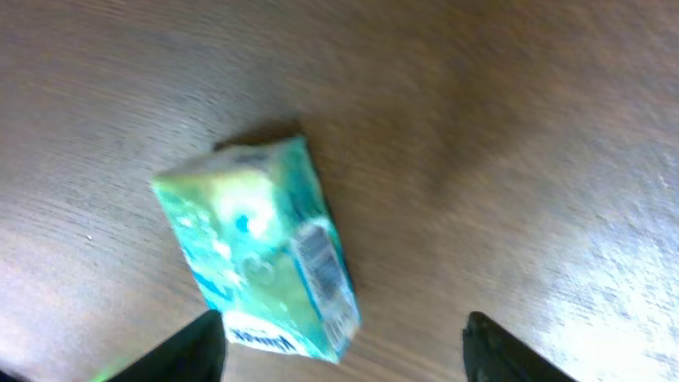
Is pixel x=270, y=215 more than 5 centimetres from where the picture was taken? Yes or no? yes
Determine whether pixel x=73, y=240 is positioned farther from the camera than pixel x=658, y=140. Yes or no? yes
pixel x=561, y=146 further than 20 centimetres from cam
Yes or no? no
How far away from the viewer does pixel x=81, y=66 sit? Its depth is about 15.0 centimetres.
Pixel x=561, y=146 and pixel x=81, y=66: distance? Approximately 17.5 centimetres.
Which is at a greater distance from the camera, pixel x=649, y=323 or pixel x=458, y=371? Probably pixel x=458, y=371.
